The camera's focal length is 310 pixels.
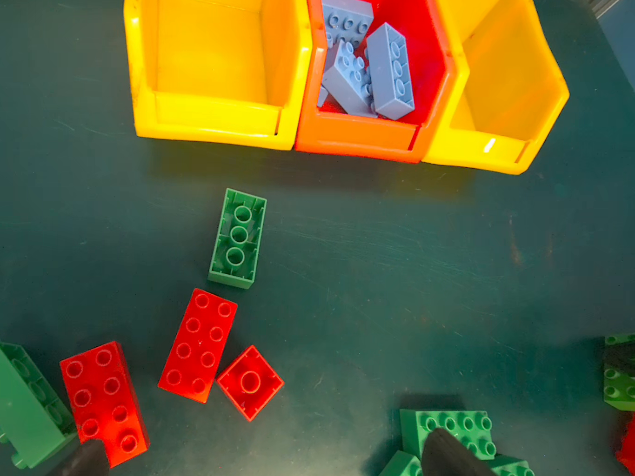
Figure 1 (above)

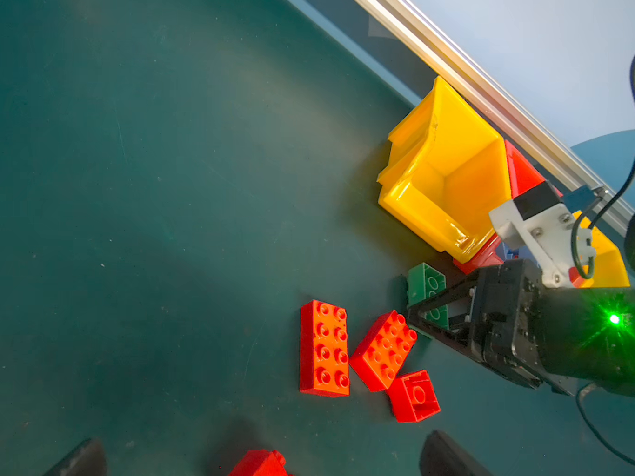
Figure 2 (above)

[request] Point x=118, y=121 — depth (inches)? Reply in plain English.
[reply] It's about 9.0 in away.
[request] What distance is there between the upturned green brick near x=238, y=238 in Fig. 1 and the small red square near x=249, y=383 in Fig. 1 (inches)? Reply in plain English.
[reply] Somewhere around 3.8 in.
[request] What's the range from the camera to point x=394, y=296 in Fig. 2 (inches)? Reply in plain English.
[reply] Point x=394, y=296 in Fig. 2 sits about 12.8 in away.
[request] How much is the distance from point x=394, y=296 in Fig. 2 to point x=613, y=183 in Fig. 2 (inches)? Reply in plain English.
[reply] It's about 22.4 in.
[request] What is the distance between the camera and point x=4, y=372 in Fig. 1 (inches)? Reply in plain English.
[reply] The depth is 5.2 in.
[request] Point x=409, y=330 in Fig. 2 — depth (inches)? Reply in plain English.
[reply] That's 11.2 in.
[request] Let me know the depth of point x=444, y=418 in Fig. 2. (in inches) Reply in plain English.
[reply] It's about 11.6 in away.
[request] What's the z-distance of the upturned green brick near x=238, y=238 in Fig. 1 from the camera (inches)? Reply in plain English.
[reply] 9.0 in from the camera.
